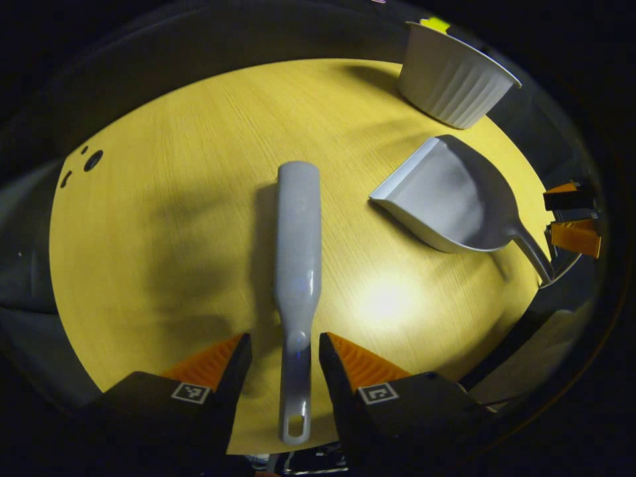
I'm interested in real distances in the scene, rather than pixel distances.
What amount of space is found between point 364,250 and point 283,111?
219 mm

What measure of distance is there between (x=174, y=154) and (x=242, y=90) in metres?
0.163

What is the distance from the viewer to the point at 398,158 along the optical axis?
237 mm

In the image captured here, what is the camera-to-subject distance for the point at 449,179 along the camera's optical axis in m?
0.246

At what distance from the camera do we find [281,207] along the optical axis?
5.47 inches

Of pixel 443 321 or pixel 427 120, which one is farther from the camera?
pixel 427 120

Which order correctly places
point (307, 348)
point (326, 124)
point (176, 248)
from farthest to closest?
1. point (326, 124)
2. point (176, 248)
3. point (307, 348)

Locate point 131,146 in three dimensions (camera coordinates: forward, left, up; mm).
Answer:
(183, 254, 153)

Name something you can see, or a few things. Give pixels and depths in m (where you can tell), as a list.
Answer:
- dustpan (445, 199): 0.234 m
- grey broom (296, 265): 0.125 m
- yellow wooden table (180, 218): 0.173 m
- bin (448, 83)

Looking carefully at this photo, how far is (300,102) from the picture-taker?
23.9cm

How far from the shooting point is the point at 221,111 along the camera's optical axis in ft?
0.706

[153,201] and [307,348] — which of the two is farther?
[153,201]

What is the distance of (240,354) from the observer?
3.95 inches

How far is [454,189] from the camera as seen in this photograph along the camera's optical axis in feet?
0.795

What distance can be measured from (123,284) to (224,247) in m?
0.127

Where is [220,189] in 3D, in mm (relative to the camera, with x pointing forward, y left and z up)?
(187, 94, 56)

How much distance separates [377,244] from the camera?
19.6 cm

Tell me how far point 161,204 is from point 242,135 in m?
0.127
